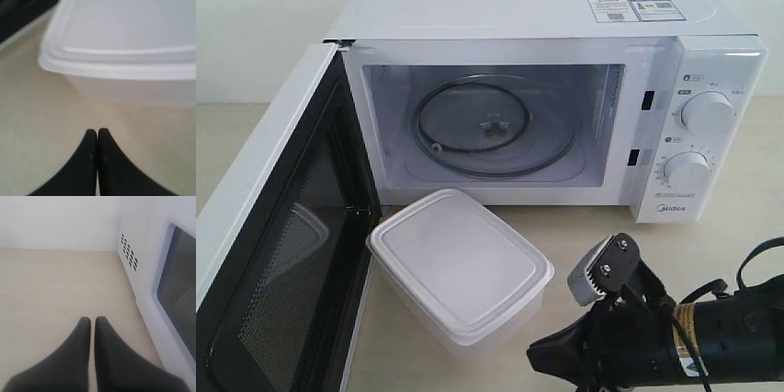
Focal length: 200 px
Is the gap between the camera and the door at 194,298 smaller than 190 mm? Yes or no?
No.
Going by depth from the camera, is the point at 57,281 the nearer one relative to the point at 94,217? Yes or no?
Yes.
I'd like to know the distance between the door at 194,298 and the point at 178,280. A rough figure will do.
About 42 mm.
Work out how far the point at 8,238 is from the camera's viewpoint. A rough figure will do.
About 599 mm.
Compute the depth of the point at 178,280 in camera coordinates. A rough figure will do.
About 271 mm.
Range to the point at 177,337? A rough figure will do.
About 274 mm.
